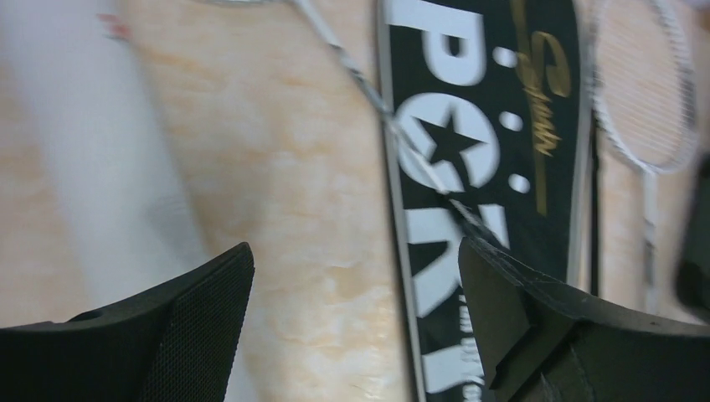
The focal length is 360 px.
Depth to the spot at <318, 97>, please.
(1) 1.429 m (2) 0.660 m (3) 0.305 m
3
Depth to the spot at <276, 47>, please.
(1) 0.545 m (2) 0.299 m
2
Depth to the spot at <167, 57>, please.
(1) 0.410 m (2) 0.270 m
2
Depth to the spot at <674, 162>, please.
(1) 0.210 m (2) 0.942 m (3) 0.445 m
3
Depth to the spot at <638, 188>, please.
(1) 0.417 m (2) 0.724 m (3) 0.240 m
1
